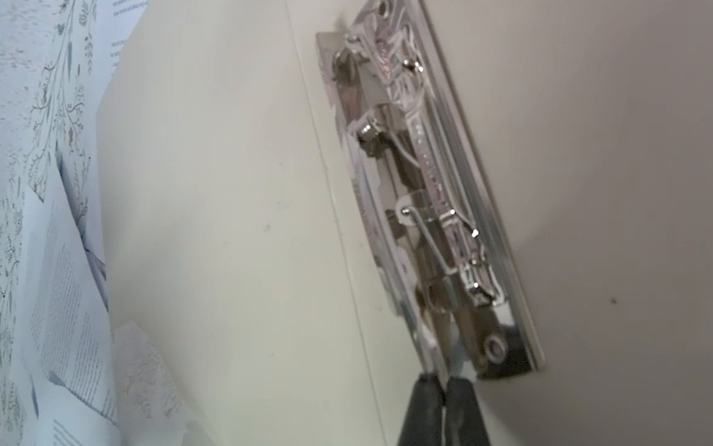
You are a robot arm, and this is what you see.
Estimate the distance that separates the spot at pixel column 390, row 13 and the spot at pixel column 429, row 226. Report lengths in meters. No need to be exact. 0.05 meters
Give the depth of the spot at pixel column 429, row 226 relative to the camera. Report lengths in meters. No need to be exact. 0.10 meters
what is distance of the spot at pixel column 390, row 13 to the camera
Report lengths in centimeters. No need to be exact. 10 centimeters
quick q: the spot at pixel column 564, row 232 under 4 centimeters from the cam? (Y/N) N
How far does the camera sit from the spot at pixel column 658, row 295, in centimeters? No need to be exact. 7 centimeters
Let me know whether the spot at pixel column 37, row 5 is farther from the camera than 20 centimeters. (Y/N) Y
